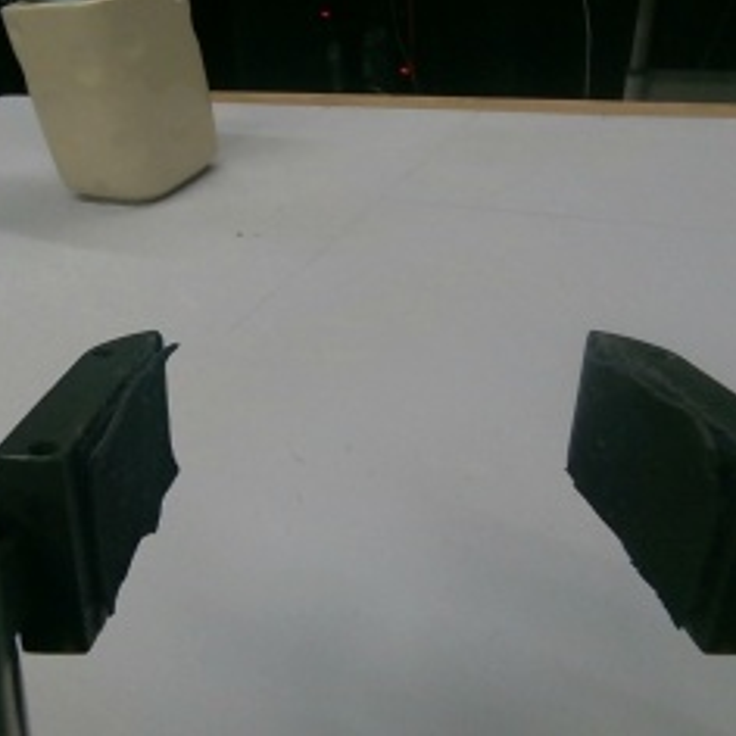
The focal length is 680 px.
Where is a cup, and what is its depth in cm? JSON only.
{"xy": [116, 85], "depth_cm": 34.6}
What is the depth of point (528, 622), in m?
0.153
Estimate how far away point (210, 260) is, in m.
0.319
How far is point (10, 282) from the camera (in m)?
0.329
